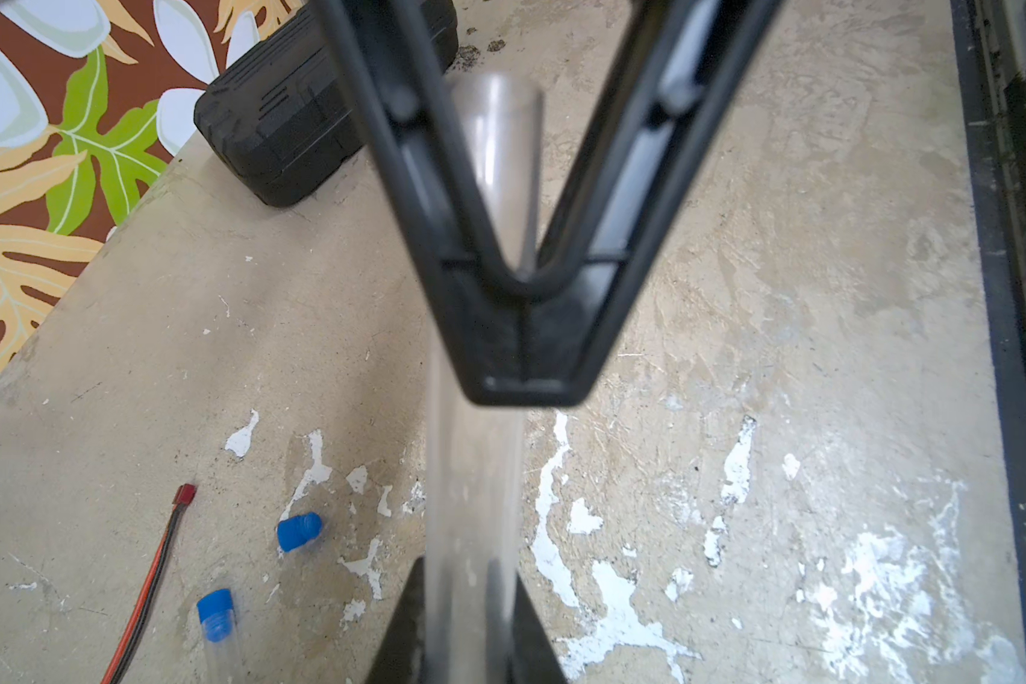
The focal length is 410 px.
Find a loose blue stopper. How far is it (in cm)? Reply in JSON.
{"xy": [300, 531], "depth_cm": 22.5}
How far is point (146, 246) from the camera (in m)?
0.42
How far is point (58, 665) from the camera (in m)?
0.24
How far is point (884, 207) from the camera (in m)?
0.23
